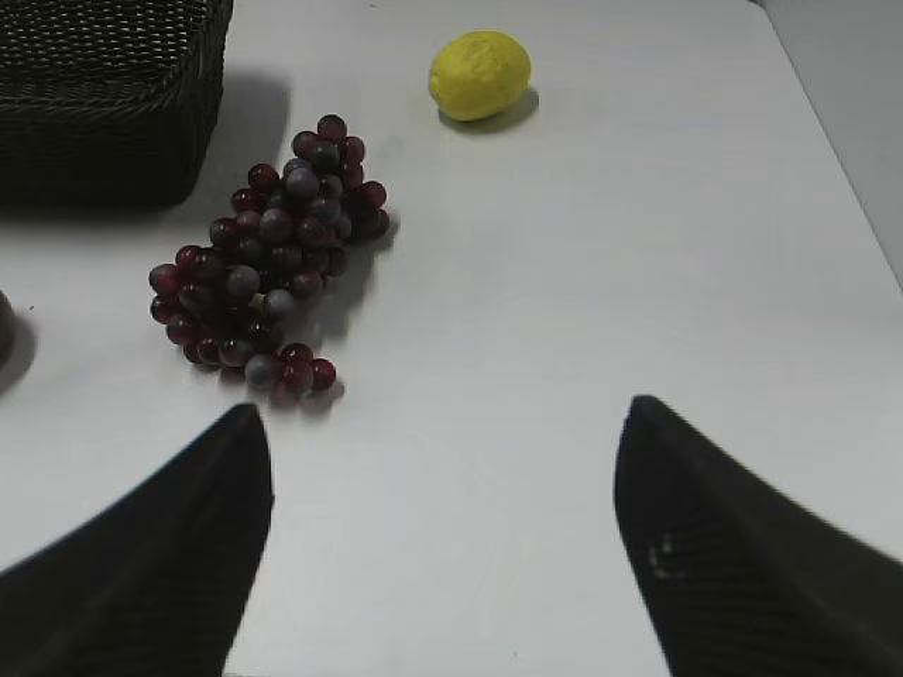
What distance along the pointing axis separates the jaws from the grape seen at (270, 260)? 269 millimeters
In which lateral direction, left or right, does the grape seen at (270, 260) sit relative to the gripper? Left
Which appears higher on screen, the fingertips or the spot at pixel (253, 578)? The fingertips
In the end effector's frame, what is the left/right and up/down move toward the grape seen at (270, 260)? Left: 95 millimeters; down: 61 millimeters
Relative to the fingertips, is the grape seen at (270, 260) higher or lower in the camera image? Higher
